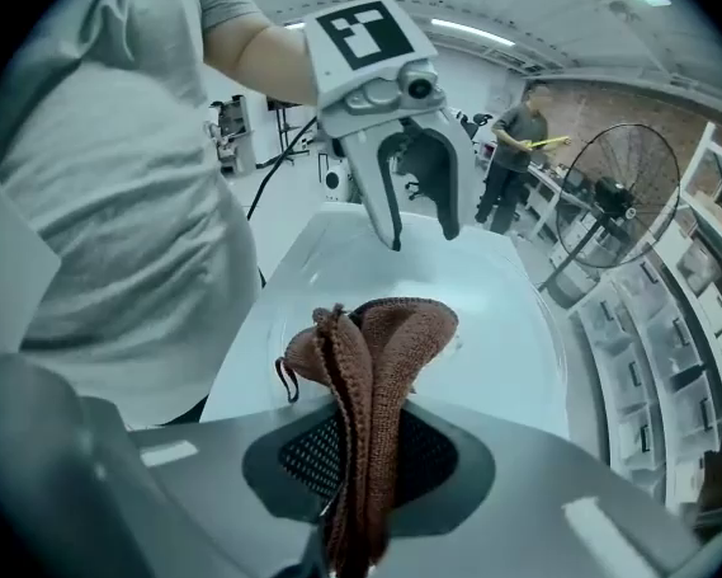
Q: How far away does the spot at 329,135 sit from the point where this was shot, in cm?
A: 12.0 centimeters.
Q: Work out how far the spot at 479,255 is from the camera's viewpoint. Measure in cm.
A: 22.5 centimeters.
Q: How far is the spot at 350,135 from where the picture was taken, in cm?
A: 12.0 centimeters.
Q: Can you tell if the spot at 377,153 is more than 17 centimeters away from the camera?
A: No.
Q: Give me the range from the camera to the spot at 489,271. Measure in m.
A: 0.213 meters.
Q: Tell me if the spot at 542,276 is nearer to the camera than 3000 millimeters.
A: Yes.
